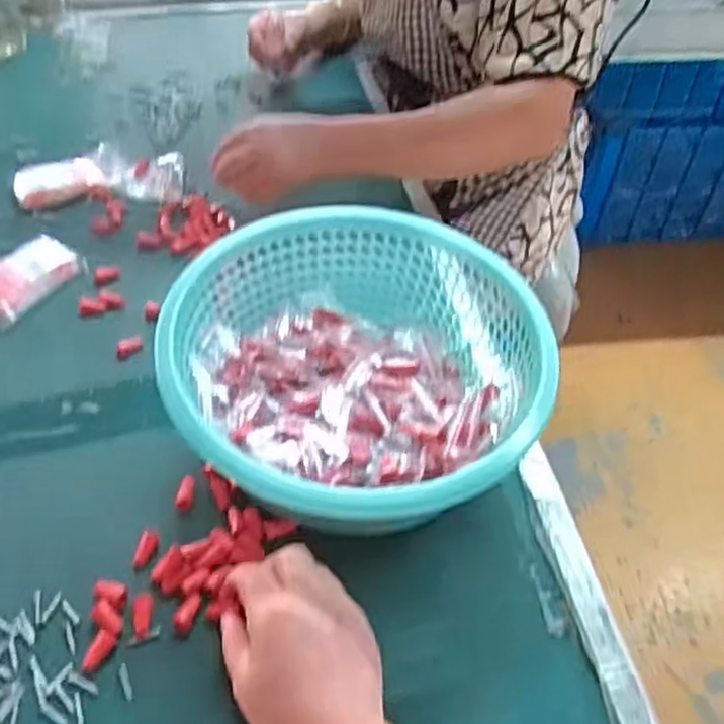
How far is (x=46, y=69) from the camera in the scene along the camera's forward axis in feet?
3.386

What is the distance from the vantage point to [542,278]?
3.665 ft

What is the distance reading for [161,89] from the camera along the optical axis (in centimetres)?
99.3

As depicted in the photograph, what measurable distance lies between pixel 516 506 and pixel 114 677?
29.4 cm

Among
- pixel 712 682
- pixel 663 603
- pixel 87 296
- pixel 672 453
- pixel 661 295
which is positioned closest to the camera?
pixel 87 296

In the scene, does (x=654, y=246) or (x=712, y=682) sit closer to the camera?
(x=712, y=682)

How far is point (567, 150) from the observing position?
39.87 inches

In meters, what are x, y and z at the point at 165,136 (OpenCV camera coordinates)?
(-0.233, -0.268, 0.915)

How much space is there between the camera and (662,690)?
49.65 inches

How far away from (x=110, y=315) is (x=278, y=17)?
482 millimetres

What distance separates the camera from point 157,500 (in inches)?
21.85

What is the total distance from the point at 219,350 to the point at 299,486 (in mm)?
136

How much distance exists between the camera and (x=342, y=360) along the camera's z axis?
0.580 m

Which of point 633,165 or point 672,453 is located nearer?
point 672,453

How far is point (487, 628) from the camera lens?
508 mm

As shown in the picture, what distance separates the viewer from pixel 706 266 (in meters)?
1.972

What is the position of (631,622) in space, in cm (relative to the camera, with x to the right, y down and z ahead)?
(47.1, 45.5, 134.9)

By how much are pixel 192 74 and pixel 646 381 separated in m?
1.154

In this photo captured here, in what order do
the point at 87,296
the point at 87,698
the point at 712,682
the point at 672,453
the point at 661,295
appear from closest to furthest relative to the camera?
the point at 87,698 → the point at 87,296 → the point at 712,682 → the point at 672,453 → the point at 661,295

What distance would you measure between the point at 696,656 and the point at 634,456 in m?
0.462

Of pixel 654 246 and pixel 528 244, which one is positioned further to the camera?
pixel 654 246

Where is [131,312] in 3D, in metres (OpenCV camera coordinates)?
(-0.210, -0.045, 0.705)

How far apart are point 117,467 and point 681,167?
5.747 ft
